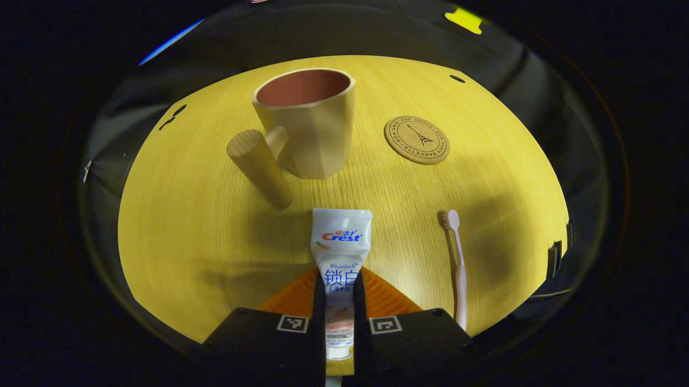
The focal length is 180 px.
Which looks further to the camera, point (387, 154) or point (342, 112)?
point (387, 154)

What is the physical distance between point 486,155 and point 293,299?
31.5cm

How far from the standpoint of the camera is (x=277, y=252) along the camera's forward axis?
0.487 feet

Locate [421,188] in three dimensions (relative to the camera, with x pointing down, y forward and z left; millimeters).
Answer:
(-7, 178, -84)

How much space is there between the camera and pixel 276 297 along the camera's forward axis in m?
0.09

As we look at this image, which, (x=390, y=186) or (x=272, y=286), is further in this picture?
(x=390, y=186)

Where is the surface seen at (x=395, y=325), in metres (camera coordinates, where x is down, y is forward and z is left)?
(0.070, 0.057, -0.025)

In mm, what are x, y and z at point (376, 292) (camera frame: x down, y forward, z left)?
(75, 98, -22)

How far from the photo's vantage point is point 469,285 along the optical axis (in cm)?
13.2

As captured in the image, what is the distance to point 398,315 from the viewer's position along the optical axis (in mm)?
65

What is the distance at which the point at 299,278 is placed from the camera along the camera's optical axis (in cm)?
11.6

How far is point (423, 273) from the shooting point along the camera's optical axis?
0.14 metres

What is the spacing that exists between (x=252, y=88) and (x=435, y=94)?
1.251 feet

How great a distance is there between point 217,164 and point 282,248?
160mm

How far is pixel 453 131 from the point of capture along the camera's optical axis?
0.717 ft

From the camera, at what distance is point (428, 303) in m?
0.13

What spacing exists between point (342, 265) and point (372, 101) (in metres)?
0.26

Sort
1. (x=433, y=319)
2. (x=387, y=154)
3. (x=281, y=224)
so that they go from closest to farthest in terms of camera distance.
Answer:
1. (x=433, y=319)
2. (x=281, y=224)
3. (x=387, y=154)

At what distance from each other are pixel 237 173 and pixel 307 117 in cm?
13.7

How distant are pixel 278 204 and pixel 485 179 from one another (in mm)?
260

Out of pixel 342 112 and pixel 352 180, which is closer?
pixel 342 112

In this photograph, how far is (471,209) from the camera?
0.17 metres

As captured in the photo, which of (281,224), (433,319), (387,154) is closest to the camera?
(433,319)
